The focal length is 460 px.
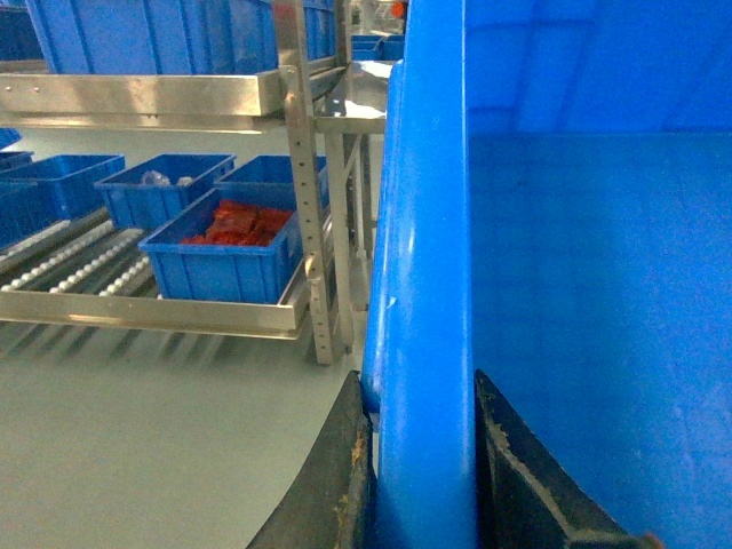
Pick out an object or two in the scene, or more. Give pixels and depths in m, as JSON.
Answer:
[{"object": "perforated steel post", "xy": [303, 172], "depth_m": 1.095}, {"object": "blue box", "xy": [230, 261], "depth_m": 1.141}]

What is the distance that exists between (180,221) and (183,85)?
1.746ft

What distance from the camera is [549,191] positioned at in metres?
0.279

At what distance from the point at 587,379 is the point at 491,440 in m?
0.183

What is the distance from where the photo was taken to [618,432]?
221mm

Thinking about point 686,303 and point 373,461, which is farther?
point 686,303

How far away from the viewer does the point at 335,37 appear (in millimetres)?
1476

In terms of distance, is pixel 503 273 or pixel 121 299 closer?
pixel 503 273

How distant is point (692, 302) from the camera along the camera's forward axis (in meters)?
0.245

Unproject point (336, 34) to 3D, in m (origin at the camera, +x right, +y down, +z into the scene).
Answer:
(-0.128, -0.799, 1.469)

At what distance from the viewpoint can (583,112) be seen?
28.1 cm

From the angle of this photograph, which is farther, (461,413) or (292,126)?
(292,126)

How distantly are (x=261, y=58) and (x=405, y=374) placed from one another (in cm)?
112.1

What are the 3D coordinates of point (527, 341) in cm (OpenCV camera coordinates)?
(7.9, 3.0, 24.2)

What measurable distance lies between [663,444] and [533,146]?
0.183 meters

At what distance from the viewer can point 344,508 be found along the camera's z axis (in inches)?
2.52

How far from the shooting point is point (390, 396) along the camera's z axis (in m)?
0.077

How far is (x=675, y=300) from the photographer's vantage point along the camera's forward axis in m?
0.246
